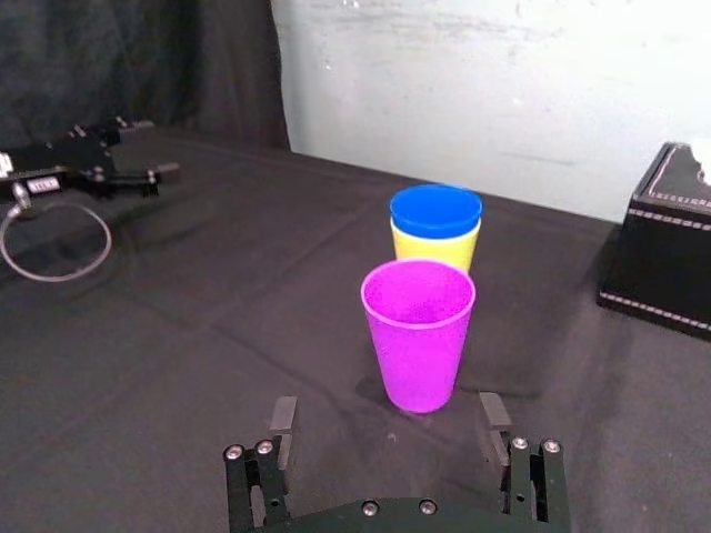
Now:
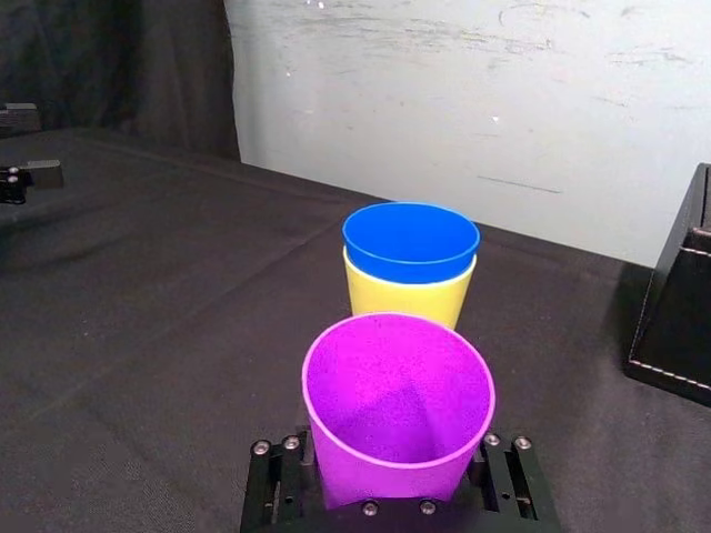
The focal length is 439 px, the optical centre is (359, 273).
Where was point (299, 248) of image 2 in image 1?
[351, 222]
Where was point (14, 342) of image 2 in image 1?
[162, 294]
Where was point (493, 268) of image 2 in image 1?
[507, 232]
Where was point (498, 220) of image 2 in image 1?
[520, 191]
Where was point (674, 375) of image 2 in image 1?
[631, 302]
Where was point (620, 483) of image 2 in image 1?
[581, 370]
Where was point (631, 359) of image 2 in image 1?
[601, 292]
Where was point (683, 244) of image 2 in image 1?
[629, 208]
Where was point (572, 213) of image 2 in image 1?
[587, 183]
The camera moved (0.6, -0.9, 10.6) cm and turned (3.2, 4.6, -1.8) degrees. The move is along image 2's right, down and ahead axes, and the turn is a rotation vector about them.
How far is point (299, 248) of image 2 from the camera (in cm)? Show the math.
Match in image 1: (351, 222)
Lens distortion: small
With the camera's turn undone = (351, 222) rotated by (-3.2, -4.6, 1.8) degrees = (317, 246)
Shift in x = 317 - 299 = 18 px
Pixels from centre = 317 - 359 = -42 px
Depth = (focal length * move right - pixels from centre * move ahead) / shift = (439 * 0.6 - (-42) * 10.6) / 18 = (263.4 - (-445.2)) / 18 = 708.6 / 18 = 39.4 cm
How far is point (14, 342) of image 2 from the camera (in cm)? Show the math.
Match in image 1: (162, 294)
Lens distortion: small
With the camera's turn undone = (162, 294) rotated by (-3.2, -4.6, 1.8) degrees = (116, 313)
Shift in x = 116 - 14 = 102 px
Pixels from centre = 116 - 359 = -243 px
Depth = (focal length * move right - pixels from centre * move ahead) / shift = (439 * 0.6 - (-243) * 10.6) / 102 = (263.4 - (-2575.8)) / 102 = 2839.2 / 102 = 27.8 cm
